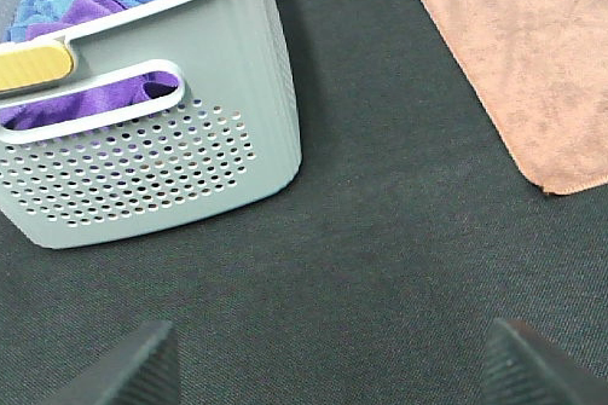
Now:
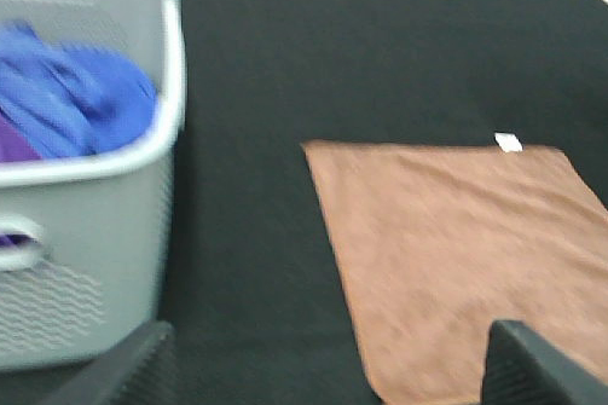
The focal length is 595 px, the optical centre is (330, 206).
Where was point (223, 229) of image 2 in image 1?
[345, 74]
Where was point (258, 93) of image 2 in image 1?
out of view
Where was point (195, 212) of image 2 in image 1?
[316, 66]
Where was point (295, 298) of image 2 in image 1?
[430, 117]
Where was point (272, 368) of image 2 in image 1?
[421, 180]
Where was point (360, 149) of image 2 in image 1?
out of view
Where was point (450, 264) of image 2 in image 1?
[590, 50]
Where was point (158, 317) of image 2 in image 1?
[306, 160]
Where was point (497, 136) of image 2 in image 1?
out of view
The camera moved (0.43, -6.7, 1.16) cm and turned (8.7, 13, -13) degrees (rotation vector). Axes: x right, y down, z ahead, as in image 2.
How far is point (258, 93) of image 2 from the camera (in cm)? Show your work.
Match in image 1: out of view, so can't triangulate
Depth by eye ≈ 73.9 cm
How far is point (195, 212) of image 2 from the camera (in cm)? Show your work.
Match in image 1: (316, 66)
Lens distortion: small
Corrected for the turn = (316, 66) rotated by (-8.7, -13, 13) degrees = (203, 141)
Shift in y = 141 − 212 = -71 px
Pixels from centre = 141 − 206 = -65 px
Depth = (focal length × move down − pixels from centre × move ahead) / shift = (595 × (-6.7) − (-65) × 1.16) / (-71) = (-3986.5 − (-75.4)) / (-71) = -3911.1 / (-71) = 55.1 cm
